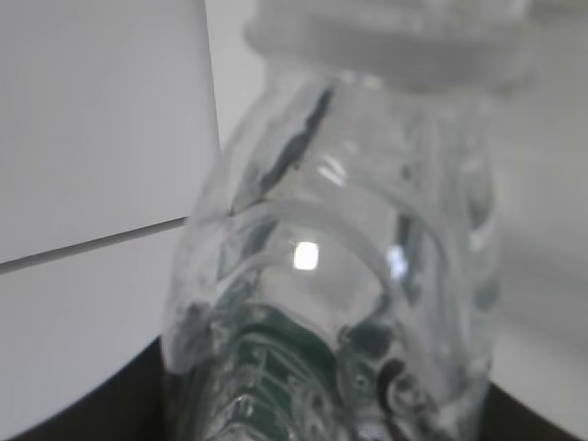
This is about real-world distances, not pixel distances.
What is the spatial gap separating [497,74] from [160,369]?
184 mm

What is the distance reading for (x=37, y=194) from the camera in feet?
1.039

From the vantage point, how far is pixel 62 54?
31.2cm

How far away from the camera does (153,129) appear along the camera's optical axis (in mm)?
364

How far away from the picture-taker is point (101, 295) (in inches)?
14.15

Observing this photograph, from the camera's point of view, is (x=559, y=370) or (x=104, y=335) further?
(x=104, y=335)

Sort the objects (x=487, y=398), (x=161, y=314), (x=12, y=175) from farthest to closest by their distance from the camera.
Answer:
1. (x=161, y=314)
2. (x=12, y=175)
3. (x=487, y=398)

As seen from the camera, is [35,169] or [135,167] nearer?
[35,169]

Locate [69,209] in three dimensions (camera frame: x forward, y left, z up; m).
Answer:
(0.332, 0.164, -0.003)

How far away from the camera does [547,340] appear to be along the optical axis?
0.207 metres

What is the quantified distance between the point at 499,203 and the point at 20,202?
0.299 metres

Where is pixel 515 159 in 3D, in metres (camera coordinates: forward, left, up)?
(0.200, -0.098, 0.020)

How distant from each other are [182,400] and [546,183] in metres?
0.170

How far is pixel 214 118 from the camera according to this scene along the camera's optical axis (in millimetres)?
399

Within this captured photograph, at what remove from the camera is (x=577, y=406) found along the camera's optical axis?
0.660ft

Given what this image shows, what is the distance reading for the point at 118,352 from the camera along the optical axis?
0.378m

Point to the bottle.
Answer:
(349, 248)
